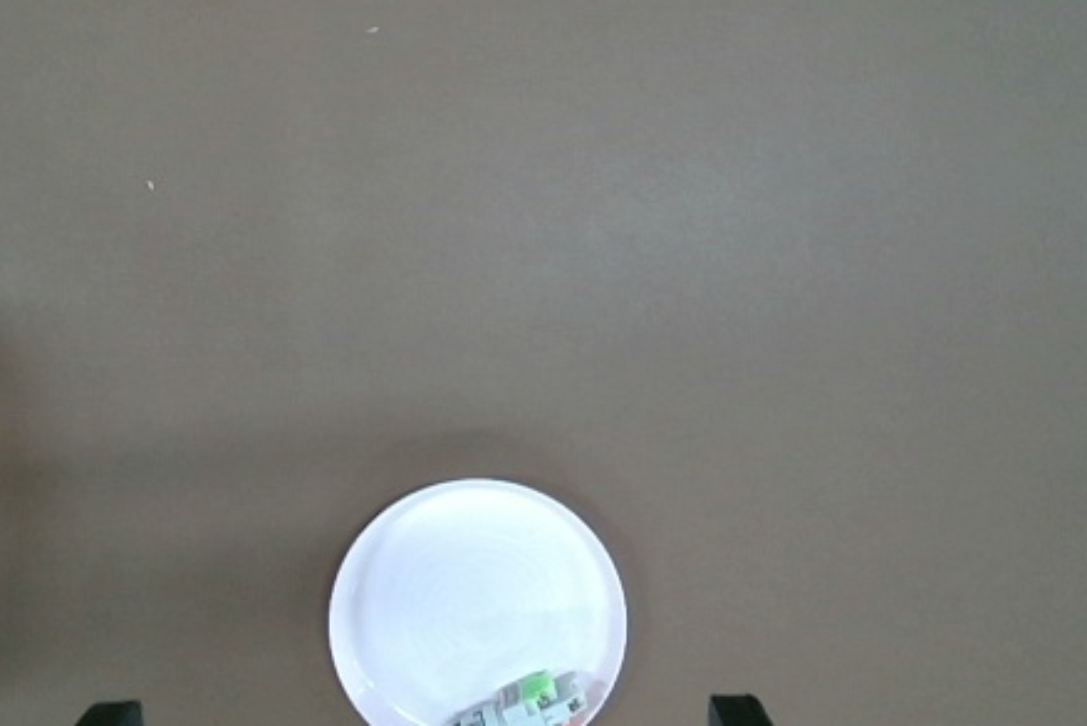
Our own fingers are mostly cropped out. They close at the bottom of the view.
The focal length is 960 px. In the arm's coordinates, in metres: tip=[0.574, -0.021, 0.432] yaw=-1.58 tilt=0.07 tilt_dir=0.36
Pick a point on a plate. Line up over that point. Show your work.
Plate: pixel (476, 586)
Where the gripper would land: (485, 427)
Offset right in the image ≈ -0.007 m
Offset up in the image ≈ -0.100 m
Image right, in the arm's axes = (cos(yaw), sin(yaw)) = (cos(-1.58), sin(-1.58)) = (-0.009, -1.000)
Image up, in the arm's axes = (-sin(yaw), cos(yaw)) = (1.000, -0.009)
Move = offset right × image right + offset up × image up = -0.007 × (-0.009, -1.000) + (-0.100) × (1.000, -0.009) = (-0.100, 0.008) m
New position = tip + move = (0.574, -0.021) + (-0.100, 0.008) = (0.474, -0.013) m
Length of the move = √((-0.100)² + 0.008²) = 0.100 m
Lined up before moving (within 0.02 m)? 0.100 ≥ 0.02, so no
